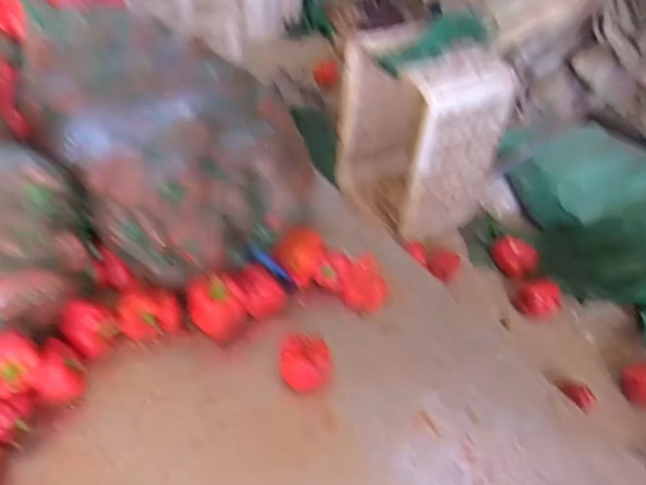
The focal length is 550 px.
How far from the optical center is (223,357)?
34.87 inches

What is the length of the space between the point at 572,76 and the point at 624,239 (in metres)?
0.694

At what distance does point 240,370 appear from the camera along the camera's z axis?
872 millimetres

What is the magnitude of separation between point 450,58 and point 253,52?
157.6 centimetres

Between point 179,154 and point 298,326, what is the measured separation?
35.0cm

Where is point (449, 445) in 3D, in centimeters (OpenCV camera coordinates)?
(19.1, 30.5, 82.2)

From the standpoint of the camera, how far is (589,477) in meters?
0.791

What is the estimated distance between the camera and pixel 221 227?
0.853 m

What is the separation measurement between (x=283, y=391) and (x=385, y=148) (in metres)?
1.074

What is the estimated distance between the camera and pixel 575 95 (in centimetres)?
180.9

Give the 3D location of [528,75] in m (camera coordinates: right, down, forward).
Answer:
(0.672, -0.546, 1.788)

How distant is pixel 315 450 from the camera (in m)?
0.791

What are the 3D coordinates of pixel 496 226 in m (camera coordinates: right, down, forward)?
(0.529, -0.048, 1.663)

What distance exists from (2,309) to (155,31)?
24.98 inches

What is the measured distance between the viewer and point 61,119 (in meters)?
1.078

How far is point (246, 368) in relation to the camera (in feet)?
2.873

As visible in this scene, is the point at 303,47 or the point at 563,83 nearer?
the point at 563,83

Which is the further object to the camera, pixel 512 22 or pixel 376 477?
pixel 512 22

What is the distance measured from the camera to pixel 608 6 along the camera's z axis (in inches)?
59.66

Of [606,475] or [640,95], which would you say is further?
[640,95]

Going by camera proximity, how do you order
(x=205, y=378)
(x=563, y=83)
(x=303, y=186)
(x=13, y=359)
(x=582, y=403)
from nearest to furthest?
(x=13, y=359) → (x=205, y=378) → (x=303, y=186) → (x=582, y=403) → (x=563, y=83)

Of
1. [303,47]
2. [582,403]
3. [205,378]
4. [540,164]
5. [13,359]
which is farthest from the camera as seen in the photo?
[303,47]

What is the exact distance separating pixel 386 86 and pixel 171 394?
42.97 inches
